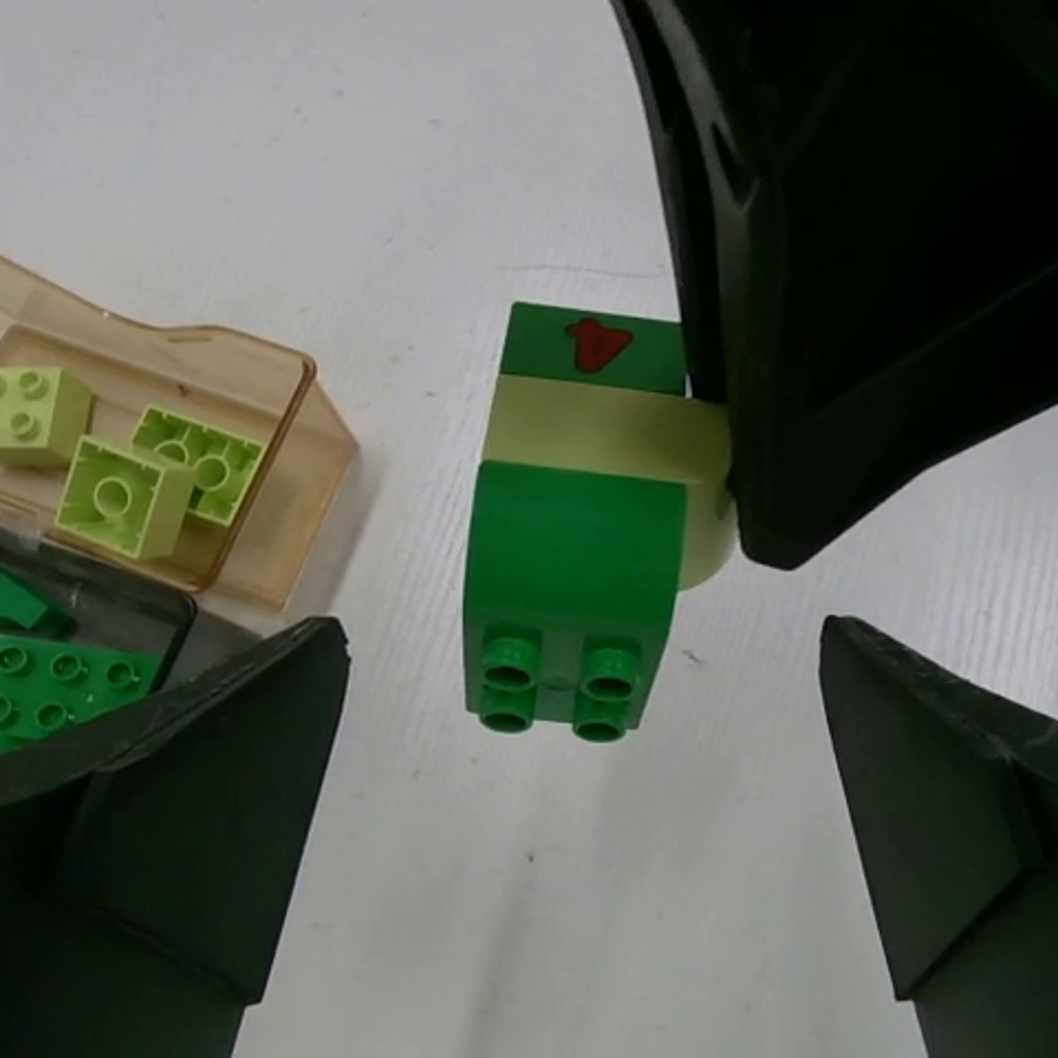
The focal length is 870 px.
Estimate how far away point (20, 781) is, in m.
0.08
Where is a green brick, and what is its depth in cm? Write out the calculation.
Position in the image: (27, 413)
Endpoints: (27, 369), (27, 466)
Size in the image = 466 − 369 = 97 px
Real size ≈ 3.5 cm
Distance from the camera = focal length × real size / size in the image = 870 × 3.5 / 97 = 31.4 cm
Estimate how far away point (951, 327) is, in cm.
10.7
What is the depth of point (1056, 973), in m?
0.07
